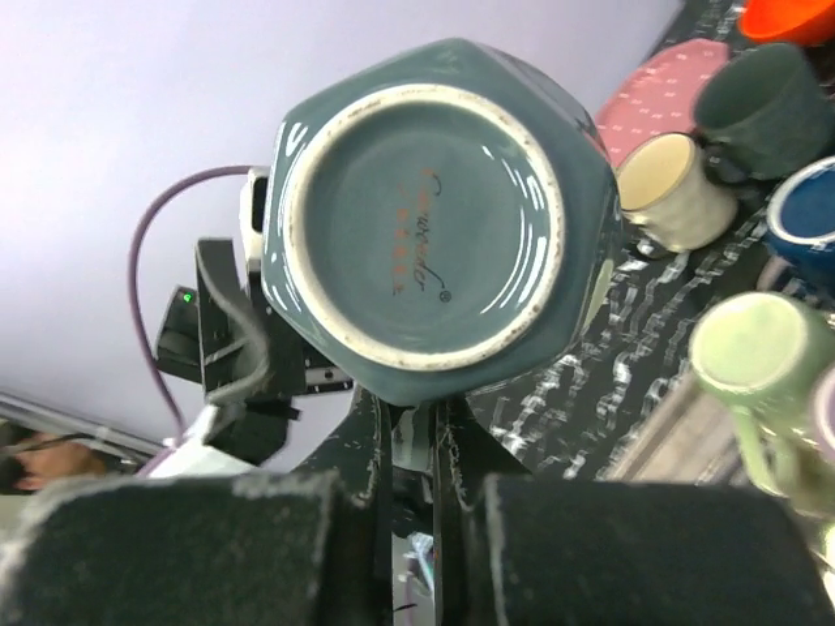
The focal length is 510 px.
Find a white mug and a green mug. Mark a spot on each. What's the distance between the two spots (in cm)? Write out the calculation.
White mug: at (668, 198), depth ≈ 46.1 cm
Green mug: at (761, 346), depth ≈ 32.3 cm
Difference in the image plane ≈ 12.7 cm
Depth difference = 46.1 − 32.3 = 13.8 cm
Distance = √(difference in the image plane² + depth difference²) = √(12.7² + 13.8²) = 18.8 cm
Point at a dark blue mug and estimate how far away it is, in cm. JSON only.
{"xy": [801, 208], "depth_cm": 35.0}
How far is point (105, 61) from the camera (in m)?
0.59
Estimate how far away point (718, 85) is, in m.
0.47
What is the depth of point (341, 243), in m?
0.09
